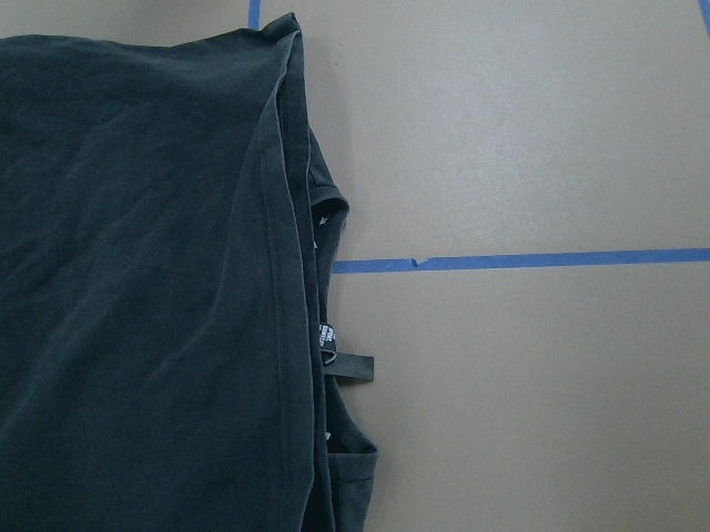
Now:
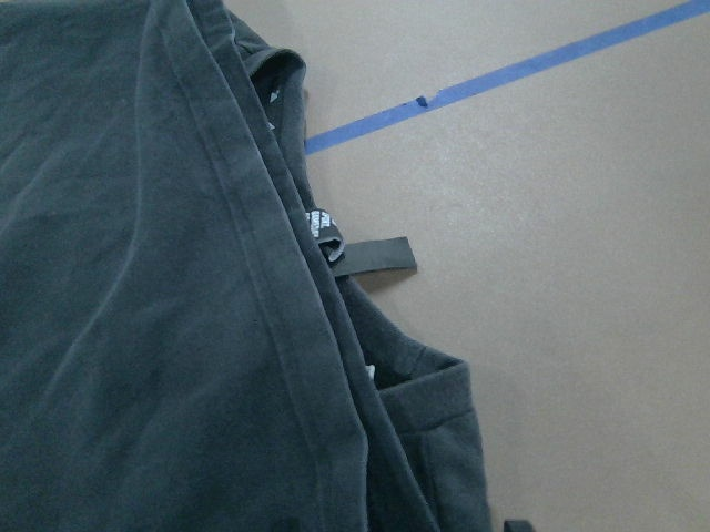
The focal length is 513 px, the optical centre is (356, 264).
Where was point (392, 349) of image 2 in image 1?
[342, 428]
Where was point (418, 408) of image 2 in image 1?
[345, 468]
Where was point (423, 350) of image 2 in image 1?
[359, 435]
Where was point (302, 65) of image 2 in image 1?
[347, 209]
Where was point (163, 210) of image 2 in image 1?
[235, 292]
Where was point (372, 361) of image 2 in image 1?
[330, 431]
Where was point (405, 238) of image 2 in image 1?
[372, 358]
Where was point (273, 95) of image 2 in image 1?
[322, 220]
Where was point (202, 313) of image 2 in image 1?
[244, 370]
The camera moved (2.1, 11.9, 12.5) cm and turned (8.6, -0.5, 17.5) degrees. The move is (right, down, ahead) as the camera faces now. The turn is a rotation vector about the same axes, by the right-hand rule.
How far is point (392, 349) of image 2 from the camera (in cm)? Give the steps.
In image 1: (342, 428)
Lens distortion: small
With the camera's turn undone = (342, 428) rotated by (-8.6, 0.5, -17.5) degrees = (411, 512)
Shift in y = 512 − 349 = 163 px
Pixels from centre = 512 − 264 = 248 px
Depth = (focal length × move down − pixels from centre × move ahead) / shift = (513 × 11.9 − 248 × 12.5) / 163 = (6104.7 − 3100) / 163 = 3004.7 / 163 = 18.4 cm
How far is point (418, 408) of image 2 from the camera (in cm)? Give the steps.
In image 1: (345, 468)
Lens distortion: small
With the camera's turn undone = (345, 468) rotated by (-8.6, 0.5, -17.5) degrees = (428, 555)
Shift in y = 555 − 408 = 147 px
Pixels from centre = 555 − 264 = 291 px
Depth = (focal length × move down − pixels from centre × move ahead) / shift = (513 × 11.9 − 291 × 12.5) / 147 = (6104.7 − 3637.5) / 147 = 2467.2 / 147 = 16.8 cm
